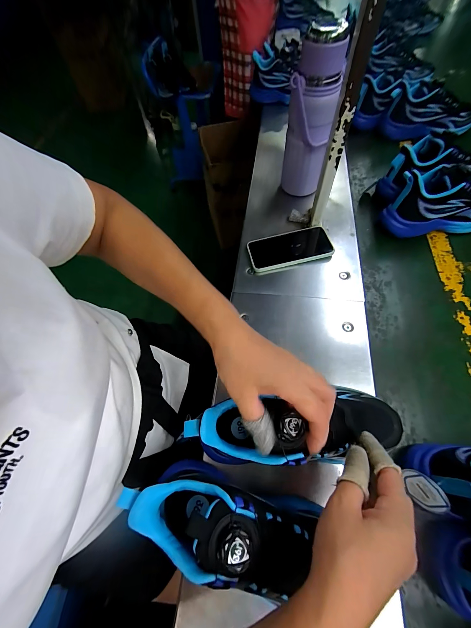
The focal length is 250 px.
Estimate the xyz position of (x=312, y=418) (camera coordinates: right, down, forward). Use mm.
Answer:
(65, 89, 208)

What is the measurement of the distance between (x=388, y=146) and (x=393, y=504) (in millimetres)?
842

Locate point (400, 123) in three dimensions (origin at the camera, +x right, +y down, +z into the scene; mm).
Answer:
(443, -513, 658)

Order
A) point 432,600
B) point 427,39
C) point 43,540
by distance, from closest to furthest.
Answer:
point 43,540 → point 432,600 → point 427,39

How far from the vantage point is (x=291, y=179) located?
0.555 m

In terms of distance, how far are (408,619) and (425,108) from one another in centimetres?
98.4

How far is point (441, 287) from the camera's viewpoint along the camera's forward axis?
1.508ft

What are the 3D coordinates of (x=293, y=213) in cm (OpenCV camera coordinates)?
(12.5, -21.5, 52.5)

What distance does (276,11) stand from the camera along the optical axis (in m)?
1.073

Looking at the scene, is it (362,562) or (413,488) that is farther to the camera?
(413,488)

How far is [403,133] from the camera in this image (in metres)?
0.652

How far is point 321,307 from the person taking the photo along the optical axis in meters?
0.436

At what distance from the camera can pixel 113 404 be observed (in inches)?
9.68

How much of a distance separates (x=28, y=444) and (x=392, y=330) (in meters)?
0.488

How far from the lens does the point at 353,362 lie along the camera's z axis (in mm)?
382

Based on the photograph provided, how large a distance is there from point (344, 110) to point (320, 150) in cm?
12.8

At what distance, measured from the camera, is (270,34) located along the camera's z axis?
1.192m

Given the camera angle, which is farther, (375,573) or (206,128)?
(206,128)

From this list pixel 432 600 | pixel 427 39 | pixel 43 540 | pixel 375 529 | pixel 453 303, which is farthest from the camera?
pixel 427 39

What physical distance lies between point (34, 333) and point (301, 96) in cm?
54.0

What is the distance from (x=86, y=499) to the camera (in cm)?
21.6

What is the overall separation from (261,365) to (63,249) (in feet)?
0.623

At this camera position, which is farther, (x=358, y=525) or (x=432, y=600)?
(x=432, y=600)
